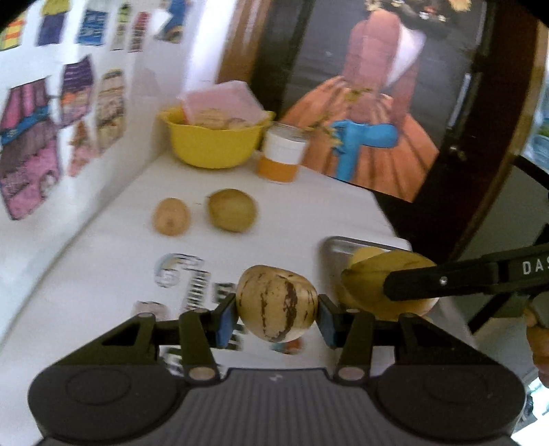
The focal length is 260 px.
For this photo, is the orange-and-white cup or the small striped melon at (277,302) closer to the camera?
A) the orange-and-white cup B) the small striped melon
B
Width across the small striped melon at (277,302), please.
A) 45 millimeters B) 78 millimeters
A
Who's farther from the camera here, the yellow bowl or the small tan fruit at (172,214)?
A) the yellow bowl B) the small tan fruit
A
